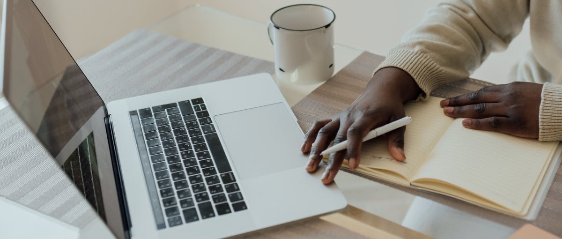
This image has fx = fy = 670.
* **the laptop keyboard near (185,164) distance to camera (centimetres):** 85.8
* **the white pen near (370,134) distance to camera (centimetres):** 86.9
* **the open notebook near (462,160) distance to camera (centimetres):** 82.7
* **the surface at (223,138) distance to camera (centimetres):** 90.5
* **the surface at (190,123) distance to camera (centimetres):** 93.7
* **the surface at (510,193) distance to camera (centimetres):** 78.5
